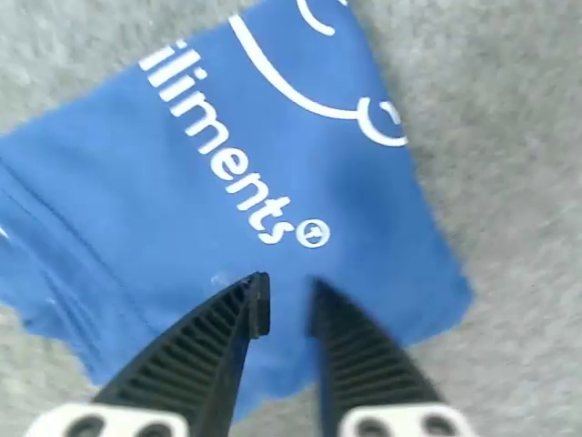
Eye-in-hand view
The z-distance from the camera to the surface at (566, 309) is 21cm.
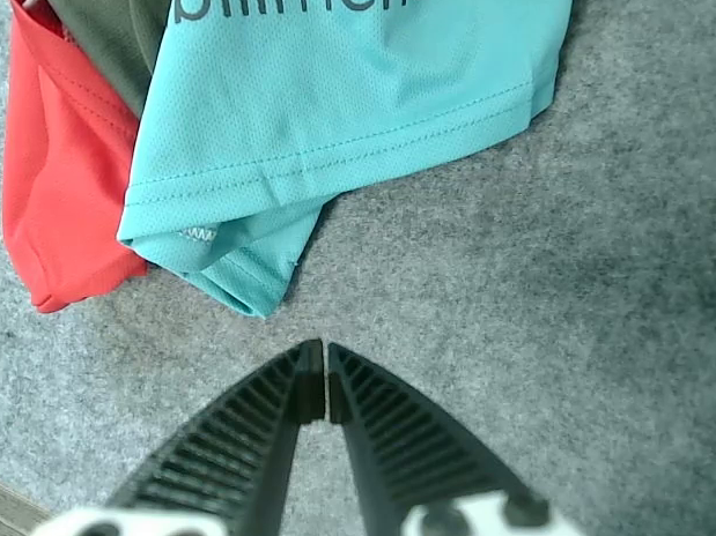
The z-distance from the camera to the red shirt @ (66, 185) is 20cm.
